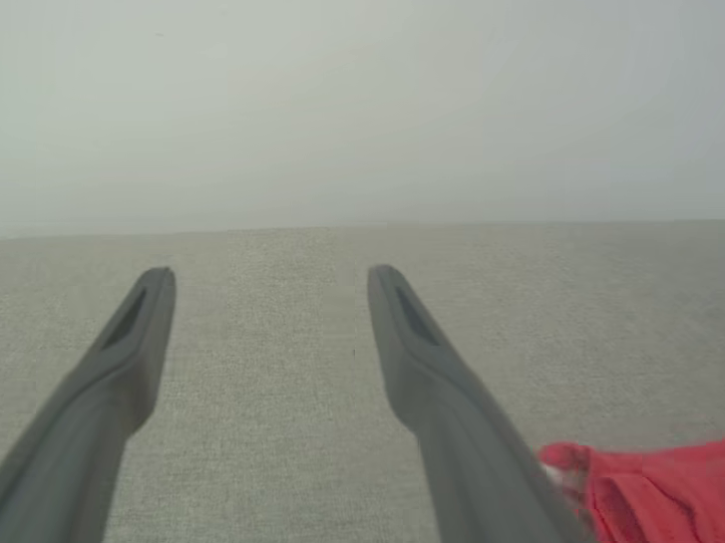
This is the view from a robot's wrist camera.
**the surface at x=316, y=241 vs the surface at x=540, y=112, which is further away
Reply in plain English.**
I'd go with the surface at x=540, y=112.

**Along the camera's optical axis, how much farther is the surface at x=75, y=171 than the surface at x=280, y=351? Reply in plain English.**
The gap is 273 millimeters.

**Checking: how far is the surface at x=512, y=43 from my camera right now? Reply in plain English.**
Its depth is about 607 millimeters.

